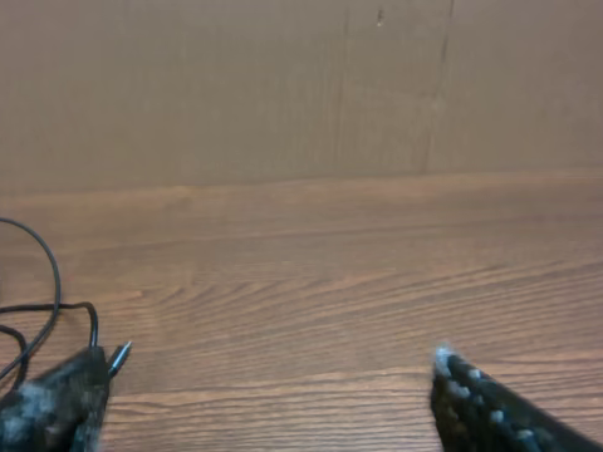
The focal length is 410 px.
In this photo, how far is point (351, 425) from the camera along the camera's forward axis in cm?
27.4

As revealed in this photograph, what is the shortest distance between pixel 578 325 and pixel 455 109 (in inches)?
14.66

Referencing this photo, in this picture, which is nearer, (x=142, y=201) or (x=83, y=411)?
(x=83, y=411)

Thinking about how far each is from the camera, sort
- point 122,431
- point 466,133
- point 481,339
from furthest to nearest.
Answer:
point 466,133
point 481,339
point 122,431

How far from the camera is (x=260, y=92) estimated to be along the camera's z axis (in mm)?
568

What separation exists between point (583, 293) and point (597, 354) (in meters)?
0.086

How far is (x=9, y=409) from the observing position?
0.199ft

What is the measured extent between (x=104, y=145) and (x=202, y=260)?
0.263m

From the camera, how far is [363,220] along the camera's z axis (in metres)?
0.524

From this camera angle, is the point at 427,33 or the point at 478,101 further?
the point at 478,101

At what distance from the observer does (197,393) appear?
29.0cm

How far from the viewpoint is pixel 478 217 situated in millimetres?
536

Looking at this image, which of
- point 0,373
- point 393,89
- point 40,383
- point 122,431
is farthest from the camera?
point 393,89

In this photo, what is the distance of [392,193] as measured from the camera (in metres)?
0.594

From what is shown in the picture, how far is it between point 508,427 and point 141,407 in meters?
0.273

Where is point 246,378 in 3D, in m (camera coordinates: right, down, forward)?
(-0.041, 0.114, 0.303)

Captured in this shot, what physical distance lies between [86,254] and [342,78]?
40.7 centimetres

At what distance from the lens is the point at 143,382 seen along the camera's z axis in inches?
11.65

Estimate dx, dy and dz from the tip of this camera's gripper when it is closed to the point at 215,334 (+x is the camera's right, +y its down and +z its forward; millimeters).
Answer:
(-67, 58, 247)

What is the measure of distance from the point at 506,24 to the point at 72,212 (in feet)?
2.138

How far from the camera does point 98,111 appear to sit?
541 millimetres

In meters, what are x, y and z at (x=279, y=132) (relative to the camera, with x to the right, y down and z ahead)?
(-0.033, -0.137, 0.598)

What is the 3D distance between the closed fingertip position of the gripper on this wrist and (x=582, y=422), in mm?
288

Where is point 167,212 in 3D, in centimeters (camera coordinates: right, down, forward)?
(-17.8, -1.8, 53.0)

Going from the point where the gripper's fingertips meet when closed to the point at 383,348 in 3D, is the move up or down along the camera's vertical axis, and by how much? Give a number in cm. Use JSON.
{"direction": "down", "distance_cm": 6.5}

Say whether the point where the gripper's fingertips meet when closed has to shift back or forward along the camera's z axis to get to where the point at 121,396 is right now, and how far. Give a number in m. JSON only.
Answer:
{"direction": "forward", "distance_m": 0.190}

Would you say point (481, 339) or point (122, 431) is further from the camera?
point (481, 339)
